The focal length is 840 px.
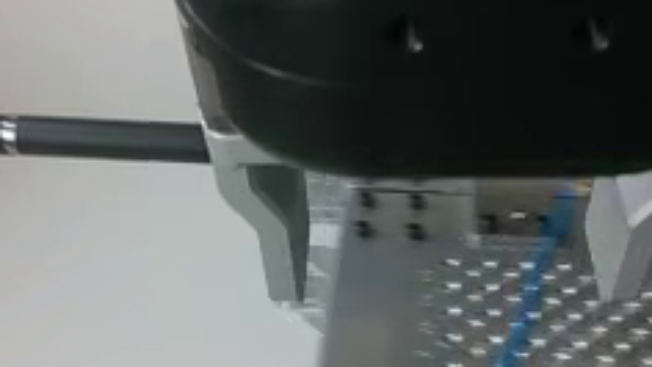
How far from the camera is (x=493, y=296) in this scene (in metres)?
0.425

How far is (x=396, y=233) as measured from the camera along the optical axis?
0.474 metres

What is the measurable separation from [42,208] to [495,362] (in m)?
1.398

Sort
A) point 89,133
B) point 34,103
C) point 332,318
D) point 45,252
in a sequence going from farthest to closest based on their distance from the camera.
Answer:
point 34,103, point 45,252, point 89,133, point 332,318

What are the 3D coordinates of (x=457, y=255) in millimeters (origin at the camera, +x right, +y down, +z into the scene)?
(72, 39, 456)

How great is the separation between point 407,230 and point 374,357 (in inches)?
4.05

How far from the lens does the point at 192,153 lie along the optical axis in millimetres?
634

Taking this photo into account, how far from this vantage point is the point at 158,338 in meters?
1.318

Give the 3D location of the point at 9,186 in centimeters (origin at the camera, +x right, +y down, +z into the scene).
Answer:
(-61.8, 0.8, 170.8)

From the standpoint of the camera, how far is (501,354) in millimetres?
390

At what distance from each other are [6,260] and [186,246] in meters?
0.306

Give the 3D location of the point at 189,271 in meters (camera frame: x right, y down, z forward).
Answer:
(-0.233, 0.152, 1.453)

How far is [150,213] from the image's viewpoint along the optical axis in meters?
1.607

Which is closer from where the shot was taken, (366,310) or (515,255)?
(366,310)

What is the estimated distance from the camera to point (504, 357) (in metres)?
0.388

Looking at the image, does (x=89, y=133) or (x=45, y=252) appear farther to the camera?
(x=45, y=252)

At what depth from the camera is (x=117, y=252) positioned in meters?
1.513

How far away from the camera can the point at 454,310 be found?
1.372ft

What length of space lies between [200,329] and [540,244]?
3.096ft

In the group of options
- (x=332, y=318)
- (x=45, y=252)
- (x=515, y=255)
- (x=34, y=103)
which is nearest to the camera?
(x=332, y=318)

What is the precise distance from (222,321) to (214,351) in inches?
2.69

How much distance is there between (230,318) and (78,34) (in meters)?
0.780

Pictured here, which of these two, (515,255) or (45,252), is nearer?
(515,255)
